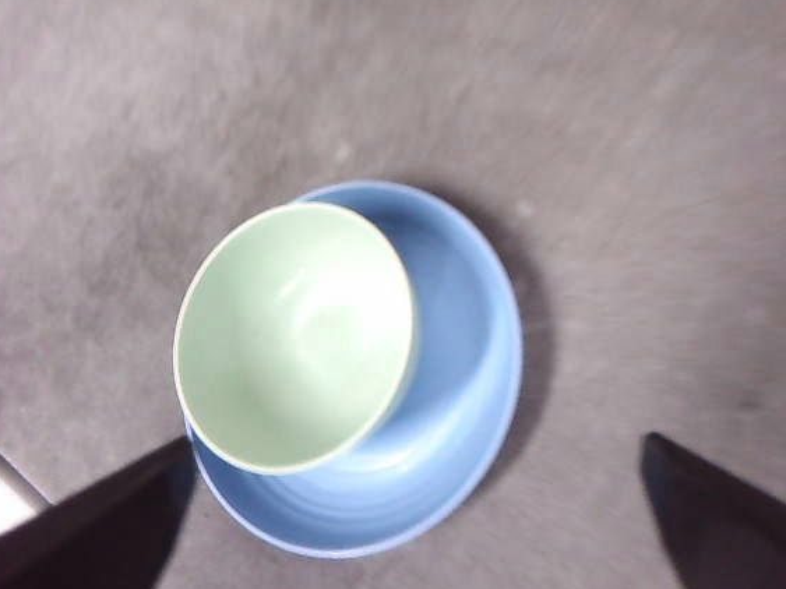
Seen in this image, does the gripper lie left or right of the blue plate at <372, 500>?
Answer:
right
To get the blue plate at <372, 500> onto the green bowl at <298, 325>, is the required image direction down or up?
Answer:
up
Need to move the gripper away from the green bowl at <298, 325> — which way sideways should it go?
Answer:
right
